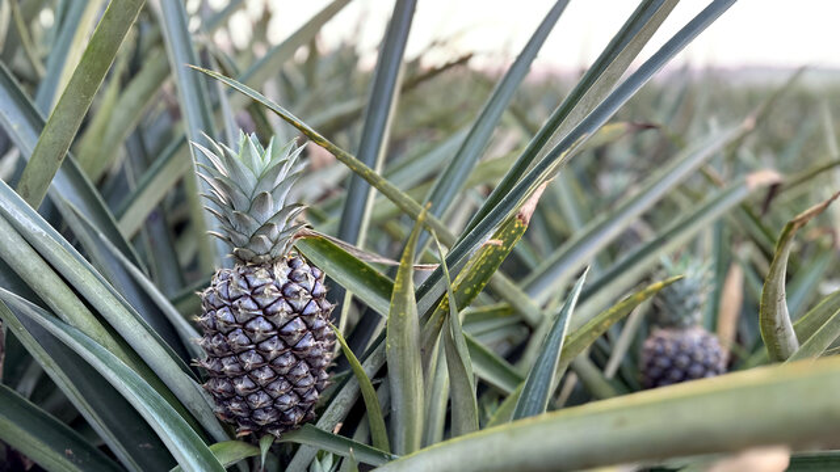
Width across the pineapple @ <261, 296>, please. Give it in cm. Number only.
10.3

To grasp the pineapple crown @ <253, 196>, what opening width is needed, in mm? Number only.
113

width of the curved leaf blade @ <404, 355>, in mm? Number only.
29

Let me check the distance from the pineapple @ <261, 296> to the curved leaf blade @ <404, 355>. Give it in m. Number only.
0.130

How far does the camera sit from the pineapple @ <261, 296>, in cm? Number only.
71.7

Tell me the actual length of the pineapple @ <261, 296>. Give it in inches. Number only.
10.0

